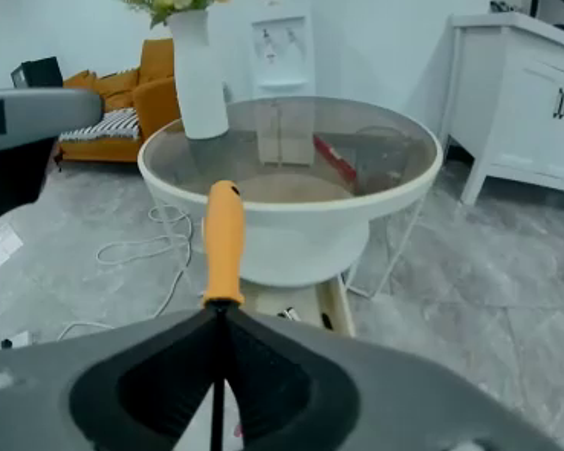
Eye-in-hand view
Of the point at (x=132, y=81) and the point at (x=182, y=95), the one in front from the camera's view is the point at (x=182, y=95).
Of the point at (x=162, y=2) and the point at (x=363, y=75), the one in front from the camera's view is the point at (x=162, y=2).
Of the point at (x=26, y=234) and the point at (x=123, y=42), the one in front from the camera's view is the point at (x=26, y=234).
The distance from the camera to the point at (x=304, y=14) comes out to 762 mm.
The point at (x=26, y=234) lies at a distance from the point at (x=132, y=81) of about 1234 mm.
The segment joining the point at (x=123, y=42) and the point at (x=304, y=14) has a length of 1424 mm.
